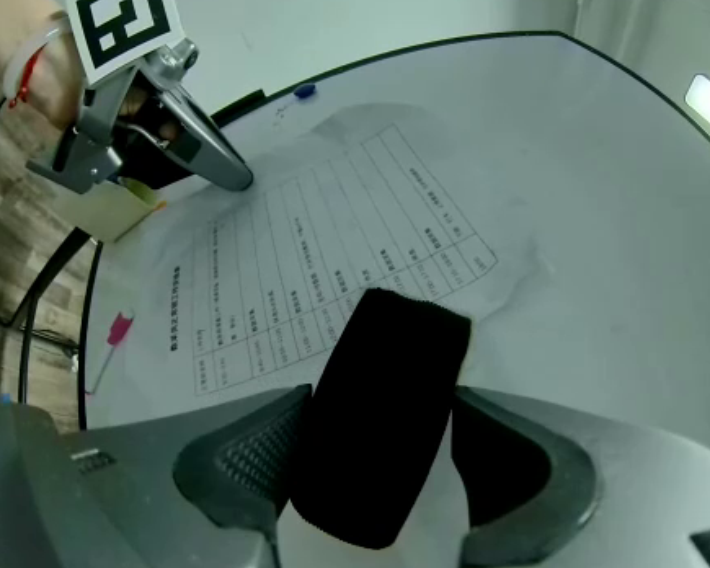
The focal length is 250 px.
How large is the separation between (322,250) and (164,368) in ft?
0.50

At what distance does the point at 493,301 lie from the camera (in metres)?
0.13

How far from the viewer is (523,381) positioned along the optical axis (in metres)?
0.11

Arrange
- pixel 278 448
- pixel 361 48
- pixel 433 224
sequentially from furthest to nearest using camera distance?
1. pixel 361 48
2. pixel 433 224
3. pixel 278 448

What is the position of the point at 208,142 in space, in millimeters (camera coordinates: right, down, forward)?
(-114, -104, 157)

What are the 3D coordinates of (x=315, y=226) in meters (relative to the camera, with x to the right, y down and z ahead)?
(-0.029, -0.042, 0.176)

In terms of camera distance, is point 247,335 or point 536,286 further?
point 247,335

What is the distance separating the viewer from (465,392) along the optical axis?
0.09m

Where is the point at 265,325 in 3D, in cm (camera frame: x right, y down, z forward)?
(-5.8, 2.7, 15.7)

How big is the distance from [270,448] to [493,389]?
10.7 centimetres

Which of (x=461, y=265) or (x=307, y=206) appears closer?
(x=461, y=265)

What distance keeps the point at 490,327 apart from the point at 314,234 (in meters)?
0.13

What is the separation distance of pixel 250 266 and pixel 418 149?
0.16 meters

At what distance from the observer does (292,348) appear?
0.482 ft

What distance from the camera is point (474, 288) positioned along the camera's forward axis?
0.13 metres

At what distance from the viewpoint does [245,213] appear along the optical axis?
200 millimetres

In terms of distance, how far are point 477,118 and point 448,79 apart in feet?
0.30

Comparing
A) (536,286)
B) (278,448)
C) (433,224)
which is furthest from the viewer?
(433,224)

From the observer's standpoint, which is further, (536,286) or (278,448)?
(536,286)

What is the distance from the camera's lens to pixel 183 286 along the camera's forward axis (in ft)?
0.62

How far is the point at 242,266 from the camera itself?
17.9cm

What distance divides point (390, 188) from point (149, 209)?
0.29 m

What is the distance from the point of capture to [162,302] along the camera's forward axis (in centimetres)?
18.8
